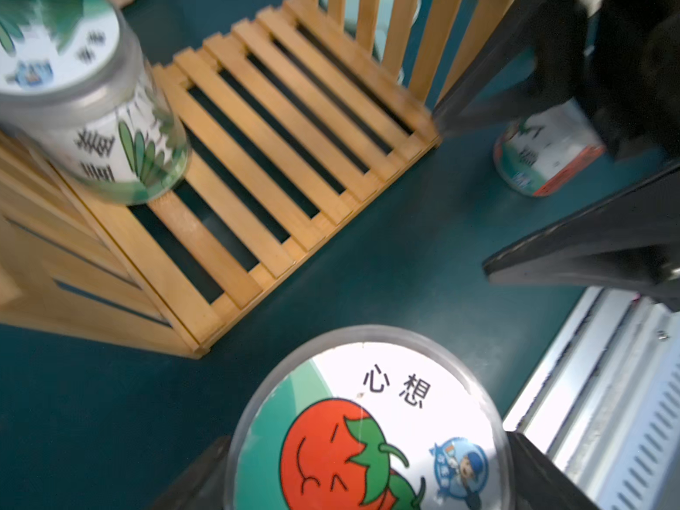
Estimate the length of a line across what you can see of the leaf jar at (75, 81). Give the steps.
Physical size: about 7.6 cm
Edge pixels: (30, 138), (125, 22)
Apparent size = sqrt((125 - 30)^2 + (138 - 22)^2) = 150 px
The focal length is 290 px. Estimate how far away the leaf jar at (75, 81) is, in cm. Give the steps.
Depth = focal length * physical size / apparent size = 290 * 7.6 / 150 = 14.7 cm
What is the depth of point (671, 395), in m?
0.26
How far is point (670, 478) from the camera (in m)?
0.24
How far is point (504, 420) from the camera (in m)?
0.23
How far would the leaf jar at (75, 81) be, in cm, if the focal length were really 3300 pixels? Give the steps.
Depth = focal length * physical size / apparent size = 3300 * 7.6 / 150 = 167.2 cm
